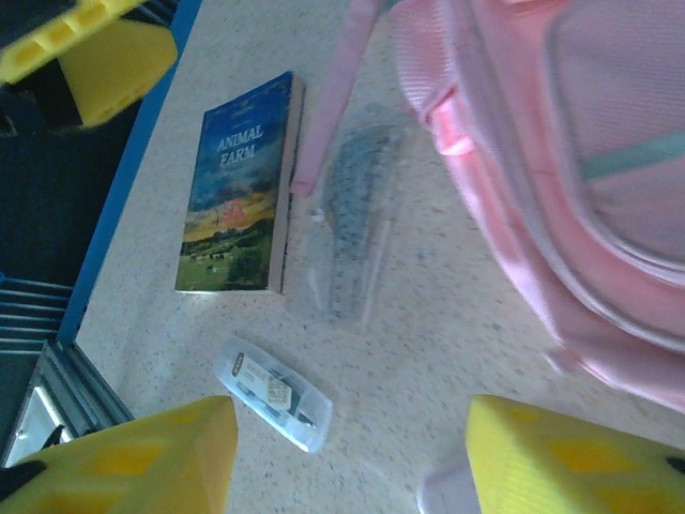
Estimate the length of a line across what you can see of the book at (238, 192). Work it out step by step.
Actual span ≈ 20.7 cm
Opposite edges: (227, 290), (251, 90)
Span in the image = sqrt((251 - 227)^2 + (290 - 90)^2) = 201 px
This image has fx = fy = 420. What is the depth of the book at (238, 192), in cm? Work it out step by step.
Distance from the camera = focal length * actual span / span in the image = 420 * 20.7 / 201 = 43.3 cm
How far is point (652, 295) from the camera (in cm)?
15.7
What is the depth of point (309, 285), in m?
0.35
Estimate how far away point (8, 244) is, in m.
0.57
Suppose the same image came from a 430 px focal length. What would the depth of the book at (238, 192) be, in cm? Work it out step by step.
Distance from the camera = focal length * actual span / span in the image = 430 * 20.7 / 201 = 44.3 cm
